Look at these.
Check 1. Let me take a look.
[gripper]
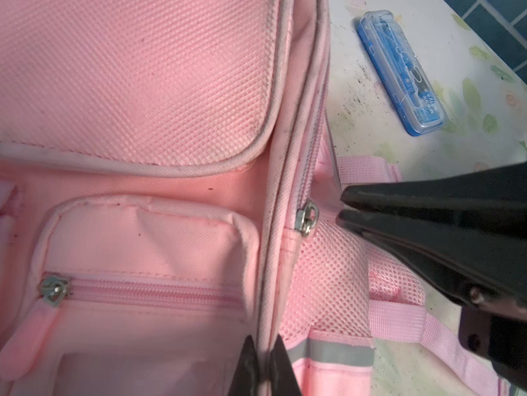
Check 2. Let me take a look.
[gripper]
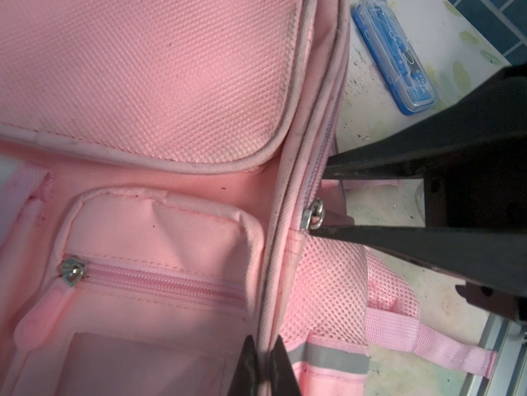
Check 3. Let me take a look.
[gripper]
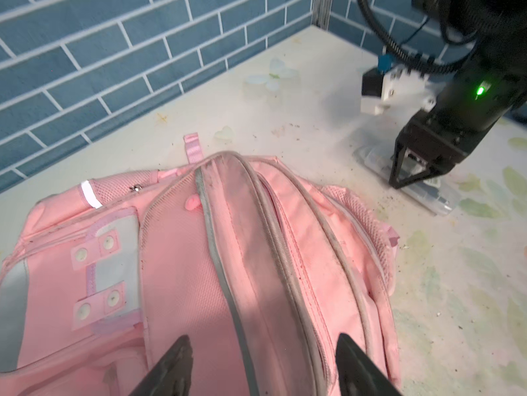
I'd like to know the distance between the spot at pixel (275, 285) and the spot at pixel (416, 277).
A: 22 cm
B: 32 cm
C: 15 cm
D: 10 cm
A
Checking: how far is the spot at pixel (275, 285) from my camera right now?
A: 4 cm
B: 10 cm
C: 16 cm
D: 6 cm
C
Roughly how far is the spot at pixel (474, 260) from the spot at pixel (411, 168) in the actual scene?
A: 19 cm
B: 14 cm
B
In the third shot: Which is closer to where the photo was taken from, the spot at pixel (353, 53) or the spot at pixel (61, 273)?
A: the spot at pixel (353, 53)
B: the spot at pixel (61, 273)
B
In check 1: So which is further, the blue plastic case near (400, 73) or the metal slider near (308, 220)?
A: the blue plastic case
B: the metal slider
A
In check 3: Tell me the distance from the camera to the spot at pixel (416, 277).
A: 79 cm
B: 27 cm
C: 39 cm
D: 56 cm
B
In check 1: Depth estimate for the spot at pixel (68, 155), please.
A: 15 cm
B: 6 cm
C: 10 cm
C
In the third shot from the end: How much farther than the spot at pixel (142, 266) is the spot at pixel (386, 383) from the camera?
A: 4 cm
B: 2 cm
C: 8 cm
C
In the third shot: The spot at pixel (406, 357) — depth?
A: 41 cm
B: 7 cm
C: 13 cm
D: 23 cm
D
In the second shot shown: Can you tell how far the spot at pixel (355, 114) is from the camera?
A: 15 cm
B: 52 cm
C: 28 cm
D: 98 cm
C
